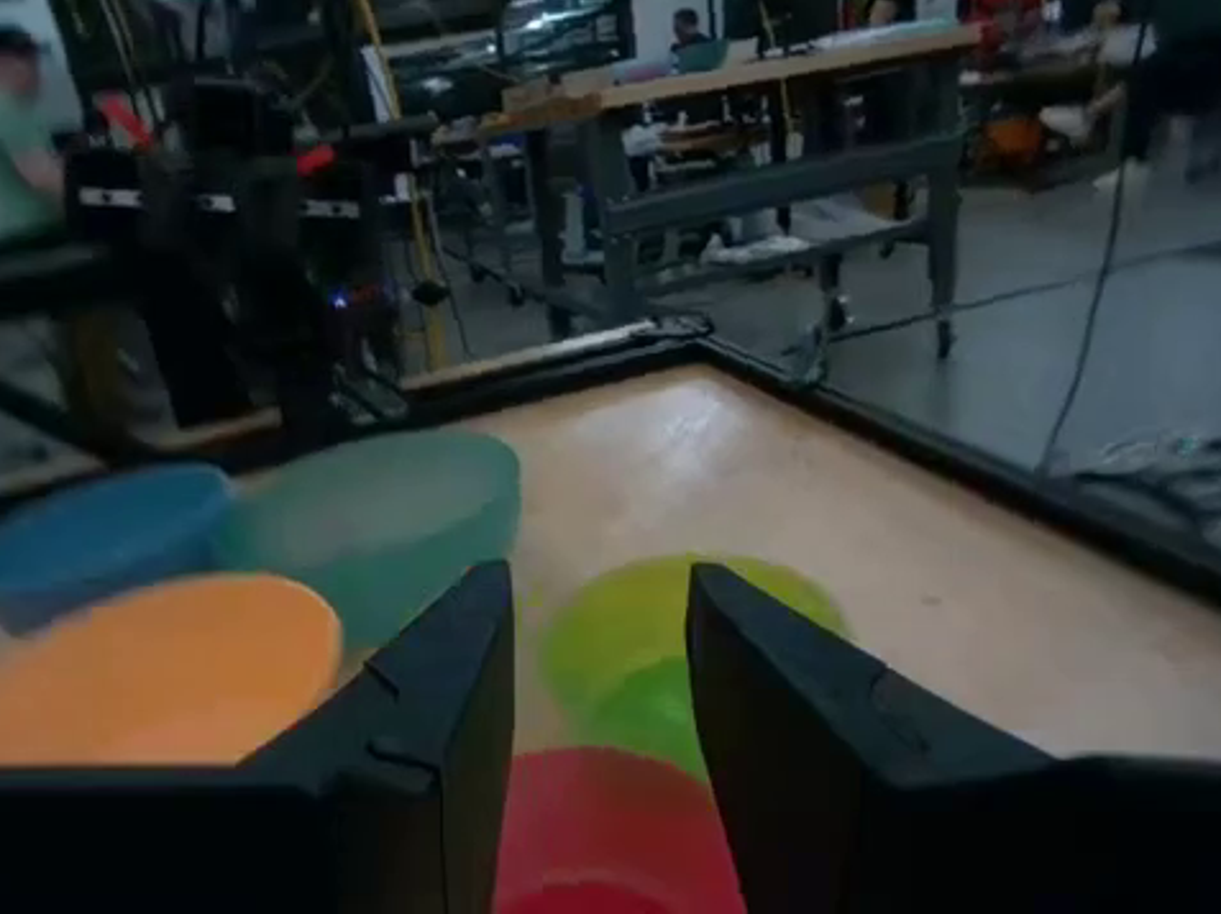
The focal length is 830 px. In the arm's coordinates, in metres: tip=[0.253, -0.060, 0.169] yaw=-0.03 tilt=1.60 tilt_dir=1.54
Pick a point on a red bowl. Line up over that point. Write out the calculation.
Red bowl: at (607, 838)
Going straight down, the gripper lands: below the image
Error right in the image ≈ -0.007 m
Error up in the image ≈ 0.120 m
Image right, in the arm's axes = (cos(yaw), sin(yaw)) = (cos(-0.03), sin(-0.03)) = (1.000, -0.030)
Image up, in the arm's axes = (-sin(yaw), cos(yaw)) = (0.030, 1.000)
Move = error right * image right + error up * image up = -0.007 * (1.000, -0.030) + 0.120 * (0.030, 1.000) = (-0.003, 0.120) m
Goal = tip + move = (0.253, -0.060) + (-0.003, 0.120) = (0.250, 0.060) m
Length of the move = sqrt((-0.003)^2 + 0.120^2) = 0.120 m
Lined up already (within 0.02 m)? 0.120 >= 0.02, so no
